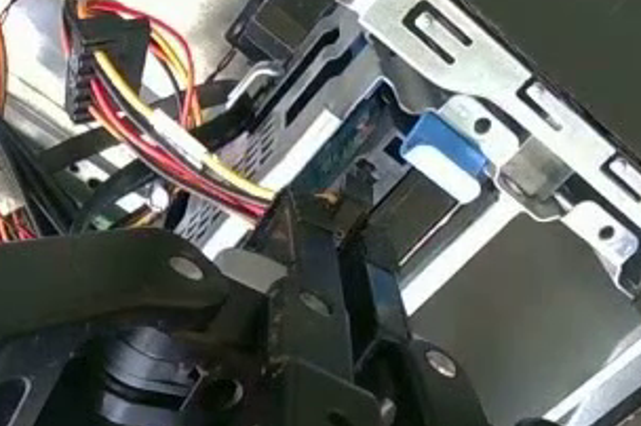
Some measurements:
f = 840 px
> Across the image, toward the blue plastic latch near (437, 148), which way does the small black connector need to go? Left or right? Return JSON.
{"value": "right"}
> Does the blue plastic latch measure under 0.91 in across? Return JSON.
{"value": true}
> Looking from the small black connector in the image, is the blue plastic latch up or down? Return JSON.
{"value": "down"}
